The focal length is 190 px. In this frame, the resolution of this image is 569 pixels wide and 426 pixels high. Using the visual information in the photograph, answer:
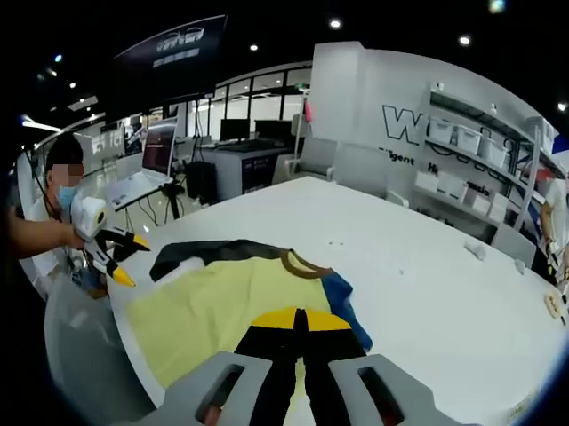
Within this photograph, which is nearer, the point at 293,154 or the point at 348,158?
the point at 348,158

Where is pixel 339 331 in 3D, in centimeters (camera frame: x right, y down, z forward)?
(2.1, 5.2, 7.6)

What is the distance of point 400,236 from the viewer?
0.63m

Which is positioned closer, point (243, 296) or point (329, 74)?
point (243, 296)

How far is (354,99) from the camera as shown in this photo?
6.705ft

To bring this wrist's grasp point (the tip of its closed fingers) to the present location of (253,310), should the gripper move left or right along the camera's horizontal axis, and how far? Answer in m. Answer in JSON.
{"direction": "left", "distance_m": 0.090}

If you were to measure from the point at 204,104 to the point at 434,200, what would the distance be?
6263 millimetres

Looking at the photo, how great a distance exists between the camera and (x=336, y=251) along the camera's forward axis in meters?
0.52

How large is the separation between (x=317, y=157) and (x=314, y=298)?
2.36 metres

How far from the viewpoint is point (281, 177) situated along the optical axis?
2.50 m

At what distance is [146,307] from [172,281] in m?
0.10

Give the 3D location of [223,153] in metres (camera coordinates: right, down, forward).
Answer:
(-0.937, -0.892, 2.231)

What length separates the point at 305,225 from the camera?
2.093ft

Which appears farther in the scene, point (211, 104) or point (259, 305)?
point (211, 104)

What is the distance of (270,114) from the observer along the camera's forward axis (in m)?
3.61

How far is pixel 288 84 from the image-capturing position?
314.0cm

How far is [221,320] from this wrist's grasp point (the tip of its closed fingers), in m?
0.26

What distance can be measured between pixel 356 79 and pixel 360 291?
264.4 cm

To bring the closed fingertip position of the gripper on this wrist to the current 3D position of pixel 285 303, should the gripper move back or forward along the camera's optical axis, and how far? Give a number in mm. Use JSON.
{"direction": "forward", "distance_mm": 224}

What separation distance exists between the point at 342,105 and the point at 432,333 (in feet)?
8.66

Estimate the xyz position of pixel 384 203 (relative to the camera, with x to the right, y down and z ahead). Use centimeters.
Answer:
(47.7, -9.7, 92.2)

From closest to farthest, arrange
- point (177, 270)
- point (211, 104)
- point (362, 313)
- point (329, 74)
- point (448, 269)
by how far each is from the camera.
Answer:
point (362, 313)
point (177, 270)
point (448, 269)
point (329, 74)
point (211, 104)

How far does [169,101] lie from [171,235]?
1.588 feet

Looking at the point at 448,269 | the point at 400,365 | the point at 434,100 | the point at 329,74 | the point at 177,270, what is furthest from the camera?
the point at 329,74

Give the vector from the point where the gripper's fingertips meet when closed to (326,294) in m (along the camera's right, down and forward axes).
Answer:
(0.056, 0.099, 0.249)

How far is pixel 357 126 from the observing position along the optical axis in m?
2.29

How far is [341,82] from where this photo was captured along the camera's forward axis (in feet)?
6.60
